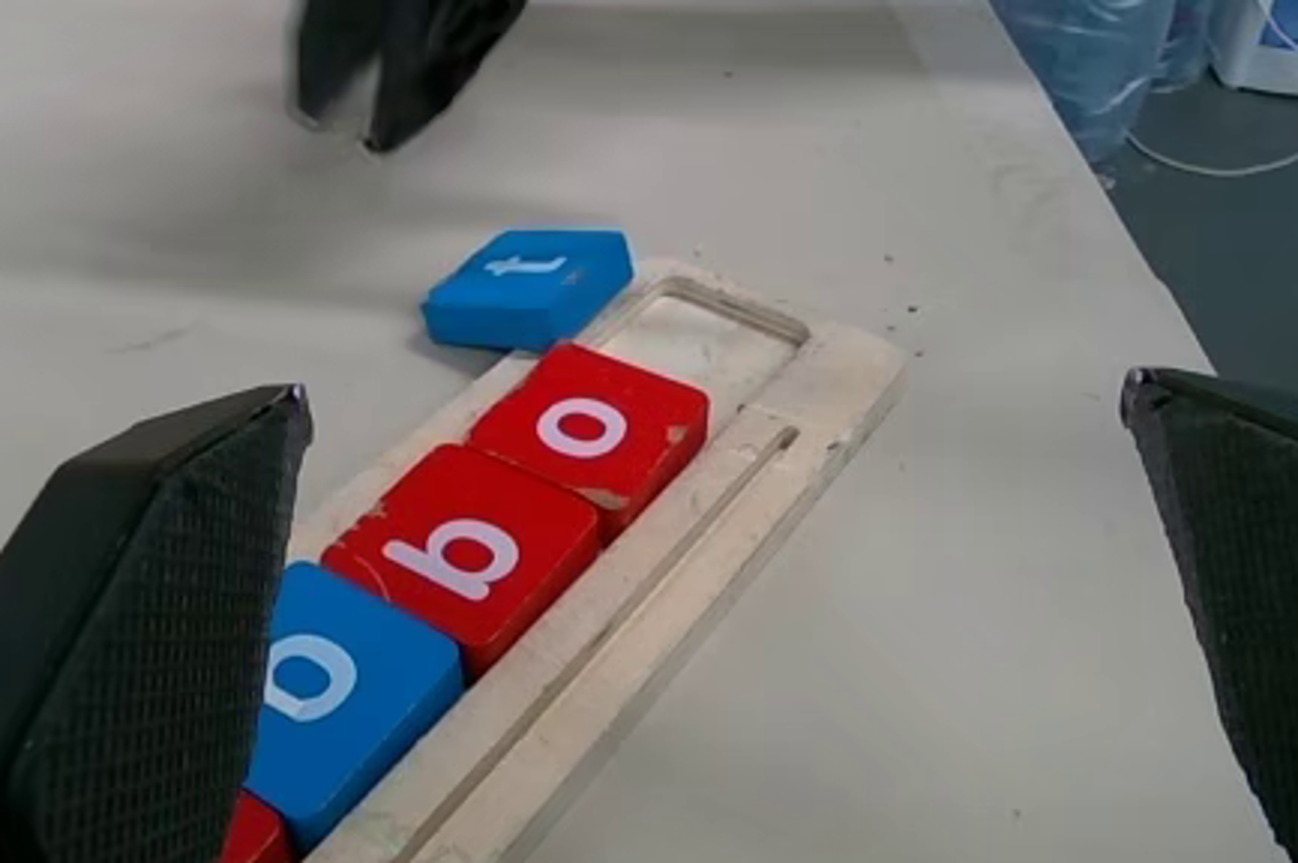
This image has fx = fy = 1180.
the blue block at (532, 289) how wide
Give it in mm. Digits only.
35
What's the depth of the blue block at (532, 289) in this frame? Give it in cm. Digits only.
21.7
